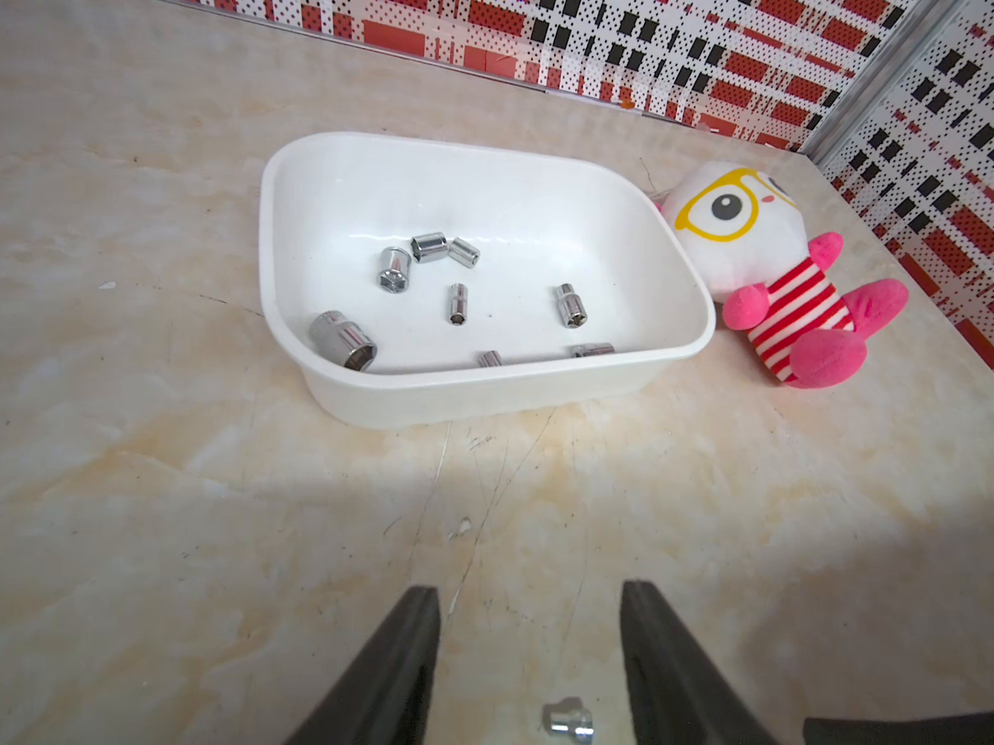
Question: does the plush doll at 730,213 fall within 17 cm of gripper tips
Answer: no

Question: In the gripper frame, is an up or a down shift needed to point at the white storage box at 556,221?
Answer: up

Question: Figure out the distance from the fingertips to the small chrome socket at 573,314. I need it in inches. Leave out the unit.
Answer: 8.7

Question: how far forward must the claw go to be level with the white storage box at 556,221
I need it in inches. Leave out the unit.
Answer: 11.1

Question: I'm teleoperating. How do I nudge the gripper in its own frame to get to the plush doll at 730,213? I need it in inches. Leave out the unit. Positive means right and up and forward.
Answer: (6.1, 1.7, 10.7)

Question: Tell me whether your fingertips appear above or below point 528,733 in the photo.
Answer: above

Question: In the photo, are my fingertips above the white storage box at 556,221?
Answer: no

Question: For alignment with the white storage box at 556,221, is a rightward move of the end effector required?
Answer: yes

